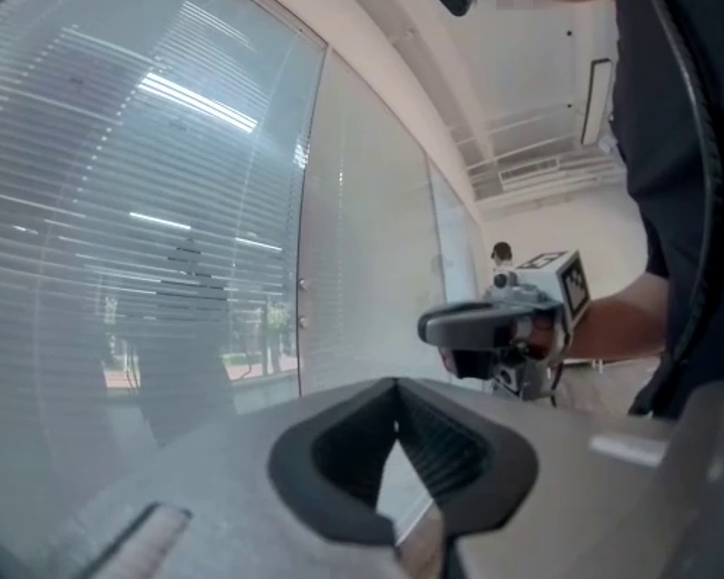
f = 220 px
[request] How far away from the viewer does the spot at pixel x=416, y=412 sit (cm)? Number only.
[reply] 8.6
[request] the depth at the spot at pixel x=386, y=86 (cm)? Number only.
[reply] 105.0
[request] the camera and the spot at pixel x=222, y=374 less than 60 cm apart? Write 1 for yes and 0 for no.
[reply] 1
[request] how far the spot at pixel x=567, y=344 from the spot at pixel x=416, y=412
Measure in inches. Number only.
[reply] 8.0
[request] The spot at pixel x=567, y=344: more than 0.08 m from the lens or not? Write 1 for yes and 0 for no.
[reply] 1
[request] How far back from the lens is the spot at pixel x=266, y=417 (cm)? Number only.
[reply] 7.2
